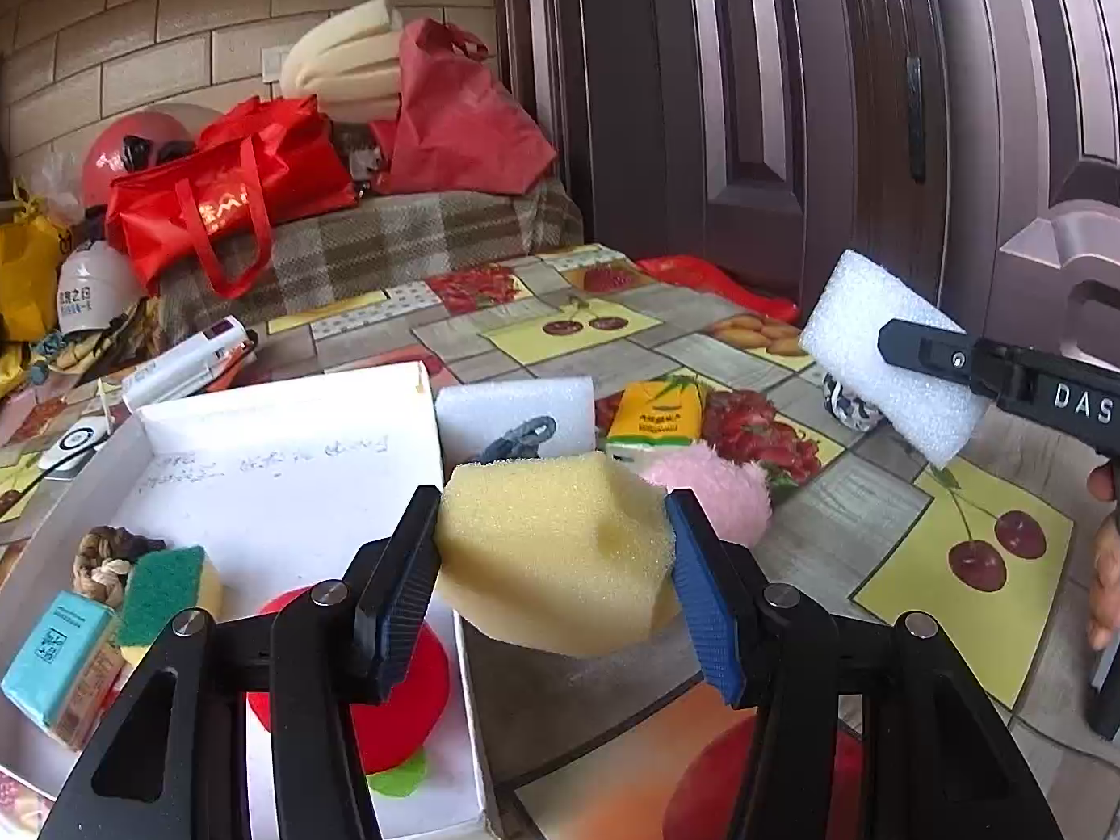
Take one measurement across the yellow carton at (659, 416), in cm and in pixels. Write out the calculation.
Actual size ≈ 5.7 cm
Endpoints: (607, 428), (703, 407)
Size in the image = sqrt((703 - 607)^2 + (428 - 407)^2) = 98 px
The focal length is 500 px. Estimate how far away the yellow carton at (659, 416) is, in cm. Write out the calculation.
Depth = focal length * actual size / size in the image = 500 * 5.7 / 98 = 29.1 cm
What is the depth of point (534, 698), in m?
0.154
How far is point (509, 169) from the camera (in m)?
0.738
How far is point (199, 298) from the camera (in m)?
0.614
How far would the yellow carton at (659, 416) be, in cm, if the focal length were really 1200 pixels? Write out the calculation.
Depth = focal length * actual size / size in the image = 1200 * 5.7 / 98 = 69.8 cm
